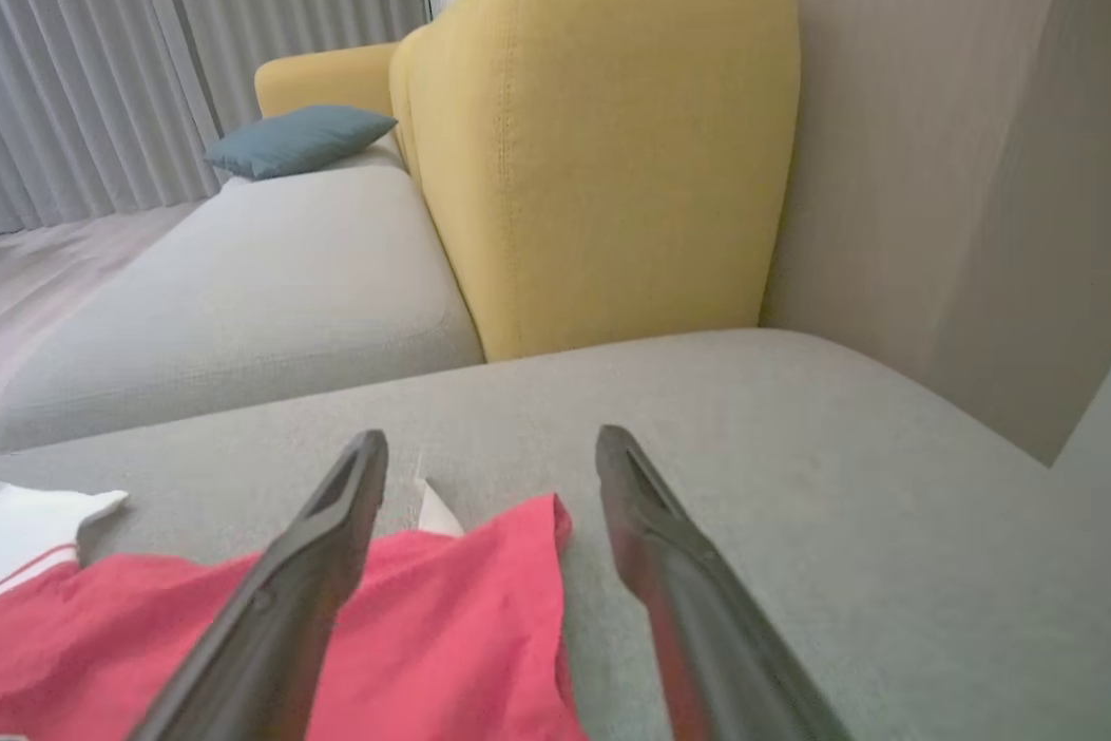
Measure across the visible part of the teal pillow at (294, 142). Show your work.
Actual span ≈ 54.8 cm
Edge pixels: (214, 165), (387, 117)
Span in pixels = √((387 - 214)² + (165 - 117)²) = 180 px
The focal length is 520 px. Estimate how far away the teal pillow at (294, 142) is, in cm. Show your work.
Depth = focal length · actual span / span in pixels = 520 · 54.8 / 180 = 158.3 cm
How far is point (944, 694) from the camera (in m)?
0.186
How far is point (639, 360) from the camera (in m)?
0.421
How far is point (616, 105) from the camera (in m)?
0.429
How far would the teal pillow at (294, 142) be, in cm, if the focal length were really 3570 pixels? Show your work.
Depth = focal length · actual span / span in pixels = 3570 · 54.8 / 180 = 1086.9 cm
